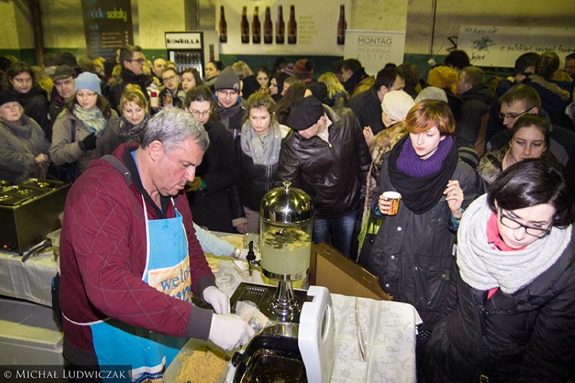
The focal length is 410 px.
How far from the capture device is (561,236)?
133 cm

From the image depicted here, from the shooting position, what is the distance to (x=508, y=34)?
6781 mm

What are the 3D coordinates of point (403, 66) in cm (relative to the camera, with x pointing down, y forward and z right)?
(-143, 466, 132)

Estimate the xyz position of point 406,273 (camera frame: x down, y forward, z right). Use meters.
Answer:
(0.44, 2.16, 0.63)

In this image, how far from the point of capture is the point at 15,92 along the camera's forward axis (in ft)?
14.2

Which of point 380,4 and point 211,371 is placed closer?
point 211,371

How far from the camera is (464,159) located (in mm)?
2436

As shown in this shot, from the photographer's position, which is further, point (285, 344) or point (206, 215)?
point (206, 215)

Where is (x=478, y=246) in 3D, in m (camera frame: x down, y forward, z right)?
(0.20, 1.51, 0.71)

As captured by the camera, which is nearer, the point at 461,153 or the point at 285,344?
the point at 285,344

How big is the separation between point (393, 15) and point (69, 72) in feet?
18.1

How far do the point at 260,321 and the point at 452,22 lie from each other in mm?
7085

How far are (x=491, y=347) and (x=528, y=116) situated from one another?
1.55m

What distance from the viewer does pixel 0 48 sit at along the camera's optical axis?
866 centimetres

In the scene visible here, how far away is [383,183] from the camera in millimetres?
2312

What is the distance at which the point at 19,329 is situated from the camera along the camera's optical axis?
2.41 meters

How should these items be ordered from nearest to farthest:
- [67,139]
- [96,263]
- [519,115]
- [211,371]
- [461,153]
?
1. [96,263]
2. [211,371]
3. [461,153]
4. [519,115]
5. [67,139]

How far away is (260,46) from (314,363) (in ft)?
25.0

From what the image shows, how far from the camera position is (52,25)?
9406 mm

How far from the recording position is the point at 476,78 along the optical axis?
4.58m

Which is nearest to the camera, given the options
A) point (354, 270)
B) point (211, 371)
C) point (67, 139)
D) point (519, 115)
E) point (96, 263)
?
point (96, 263)

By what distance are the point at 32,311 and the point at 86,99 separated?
5.93ft

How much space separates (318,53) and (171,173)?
22.4 ft
